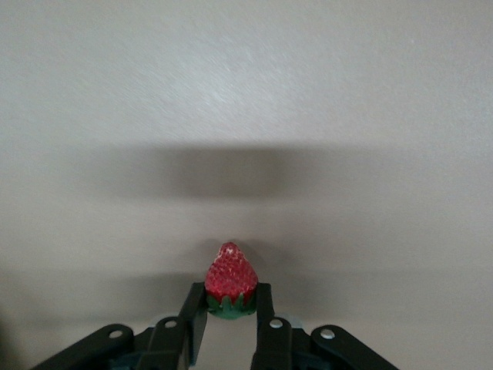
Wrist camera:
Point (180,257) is 0.0 cm above the work surface.
